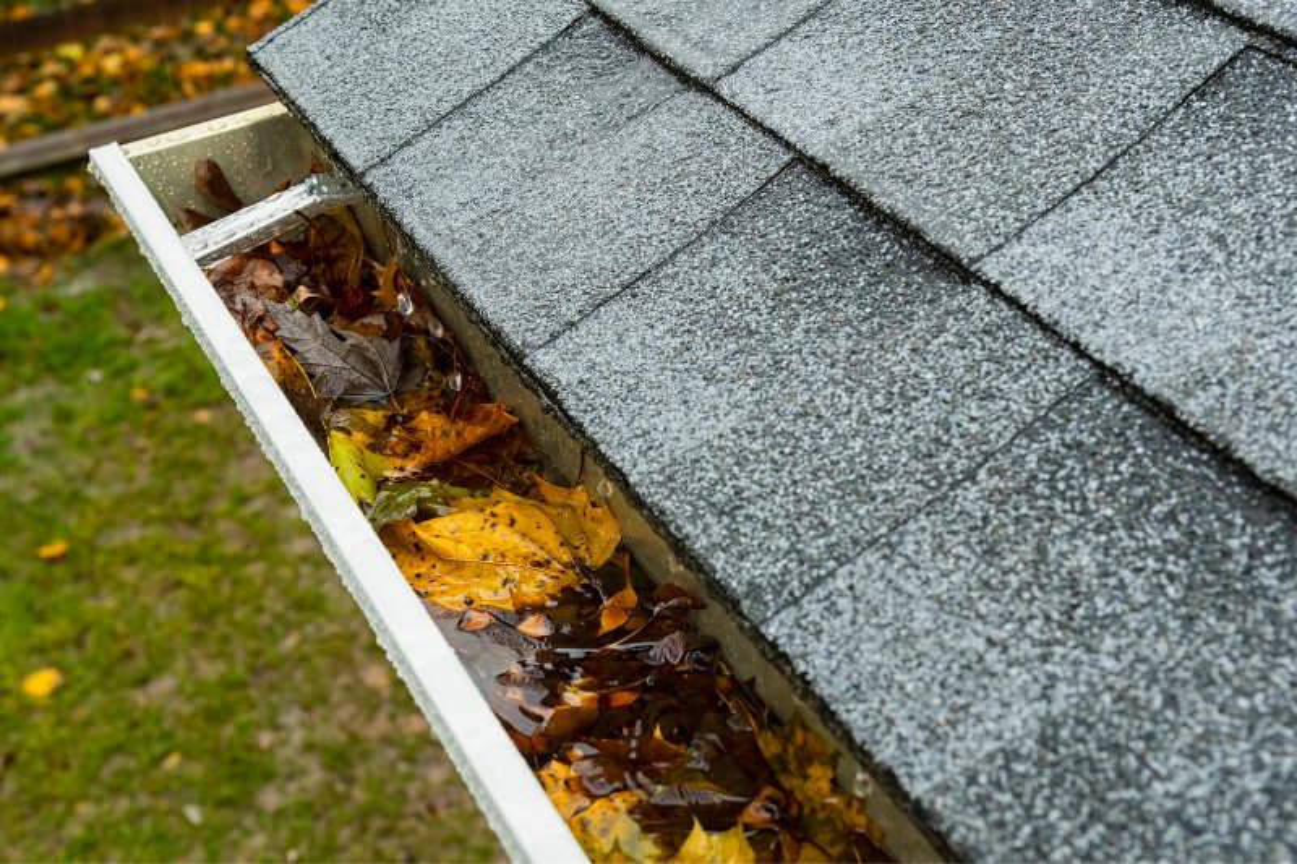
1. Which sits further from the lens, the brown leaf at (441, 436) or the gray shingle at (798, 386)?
brown leaf
